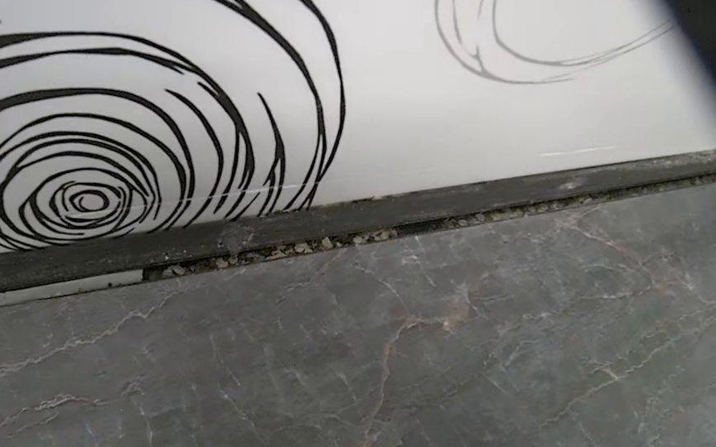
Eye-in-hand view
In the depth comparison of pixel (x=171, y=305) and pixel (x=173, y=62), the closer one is pixel (x=173, y=62).
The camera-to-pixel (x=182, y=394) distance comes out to 288mm.
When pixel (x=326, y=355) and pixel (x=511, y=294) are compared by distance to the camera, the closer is pixel (x=326, y=355).
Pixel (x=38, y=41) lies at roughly 220mm from the camera.
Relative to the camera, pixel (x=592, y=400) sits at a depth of 369mm.
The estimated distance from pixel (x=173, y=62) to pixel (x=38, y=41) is 57mm.
